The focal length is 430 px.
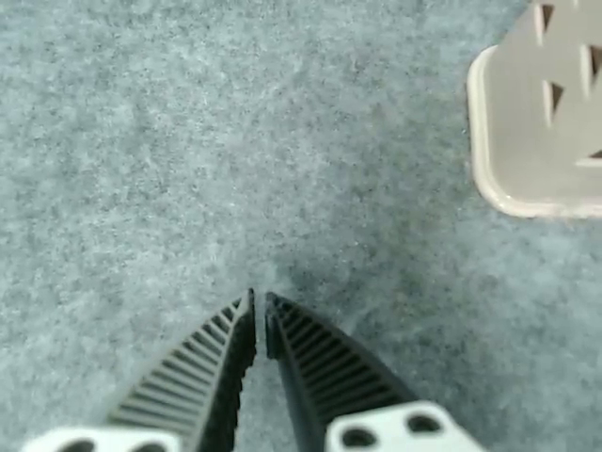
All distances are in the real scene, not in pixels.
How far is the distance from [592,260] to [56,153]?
0.193 metres

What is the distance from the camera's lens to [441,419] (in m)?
0.071

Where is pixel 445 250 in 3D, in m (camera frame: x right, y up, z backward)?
(0.055, -0.011, -0.153)

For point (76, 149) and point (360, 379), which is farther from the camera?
point (76, 149)

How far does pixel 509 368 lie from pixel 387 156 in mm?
85

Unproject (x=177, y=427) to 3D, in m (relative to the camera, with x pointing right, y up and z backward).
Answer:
(-0.020, -0.036, -0.076)

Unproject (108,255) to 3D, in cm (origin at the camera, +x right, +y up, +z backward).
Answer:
(-6.3, -1.2, -14.8)

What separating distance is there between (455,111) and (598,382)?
108 millimetres

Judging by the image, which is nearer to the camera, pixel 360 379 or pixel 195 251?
pixel 360 379

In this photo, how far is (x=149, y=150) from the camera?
0.151 m

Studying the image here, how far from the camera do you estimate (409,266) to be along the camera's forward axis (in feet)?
0.498

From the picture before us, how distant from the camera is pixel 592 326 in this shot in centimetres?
15.1

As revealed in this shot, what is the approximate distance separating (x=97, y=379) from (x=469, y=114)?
0.161m

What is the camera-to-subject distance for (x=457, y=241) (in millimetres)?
153

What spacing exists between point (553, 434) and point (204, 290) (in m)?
0.131

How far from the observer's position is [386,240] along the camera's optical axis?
152 mm

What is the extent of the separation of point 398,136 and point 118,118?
0.330ft

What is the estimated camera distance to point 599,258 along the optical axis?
154 mm

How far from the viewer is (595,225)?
0.155 m

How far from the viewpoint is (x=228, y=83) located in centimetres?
15.6

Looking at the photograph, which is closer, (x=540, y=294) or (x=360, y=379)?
(x=360, y=379)
